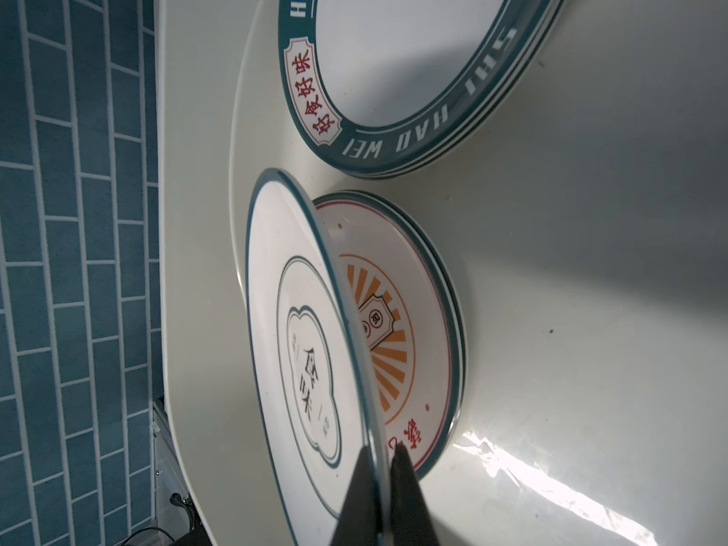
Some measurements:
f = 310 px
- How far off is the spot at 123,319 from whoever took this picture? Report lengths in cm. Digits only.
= 56.6
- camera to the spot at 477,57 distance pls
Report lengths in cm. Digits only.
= 13.3
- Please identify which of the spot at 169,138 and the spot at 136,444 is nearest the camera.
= spot at 169,138
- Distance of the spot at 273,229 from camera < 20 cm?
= yep
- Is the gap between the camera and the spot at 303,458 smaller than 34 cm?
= yep
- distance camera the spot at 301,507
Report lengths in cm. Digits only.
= 16.3
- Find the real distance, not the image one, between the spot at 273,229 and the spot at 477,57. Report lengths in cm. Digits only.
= 11.4
